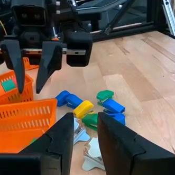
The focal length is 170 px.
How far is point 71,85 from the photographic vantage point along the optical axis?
0.444m

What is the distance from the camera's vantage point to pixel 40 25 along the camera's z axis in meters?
0.258

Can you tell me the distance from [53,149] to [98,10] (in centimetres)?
119.1

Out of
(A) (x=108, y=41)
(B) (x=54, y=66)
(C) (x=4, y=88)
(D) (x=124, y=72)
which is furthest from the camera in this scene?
(A) (x=108, y=41)

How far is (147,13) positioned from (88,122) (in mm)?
653

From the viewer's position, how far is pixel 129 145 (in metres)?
0.067

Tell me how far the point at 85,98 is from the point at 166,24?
0.545 meters

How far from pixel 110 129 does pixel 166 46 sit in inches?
22.75

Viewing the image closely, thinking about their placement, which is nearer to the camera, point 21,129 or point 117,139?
point 117,139

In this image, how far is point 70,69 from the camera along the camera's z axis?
0.538 meters

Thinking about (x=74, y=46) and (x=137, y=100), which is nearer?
(x=74, y=46)

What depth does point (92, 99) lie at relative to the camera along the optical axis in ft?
1.247

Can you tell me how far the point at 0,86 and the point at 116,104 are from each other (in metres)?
0.244

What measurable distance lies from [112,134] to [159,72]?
40.4 cm

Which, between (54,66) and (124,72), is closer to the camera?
(54,66)

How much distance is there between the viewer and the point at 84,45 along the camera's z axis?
0.904 feet

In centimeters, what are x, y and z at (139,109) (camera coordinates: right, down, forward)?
(9.7, 4.2, 33.5)

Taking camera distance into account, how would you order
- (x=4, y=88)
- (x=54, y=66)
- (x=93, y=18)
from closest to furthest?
(x=54, y=66) < (x=4, y=88) < (x=93, y=18)

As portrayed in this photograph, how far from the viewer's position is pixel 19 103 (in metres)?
0.294

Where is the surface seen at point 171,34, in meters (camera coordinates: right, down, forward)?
(0.305, -0.195, 0.668)

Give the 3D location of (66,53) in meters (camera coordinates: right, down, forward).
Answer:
(-0.034, -0.055, 0.280)

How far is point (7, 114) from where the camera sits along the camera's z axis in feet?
0.986

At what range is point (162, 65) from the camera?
18.53 inches
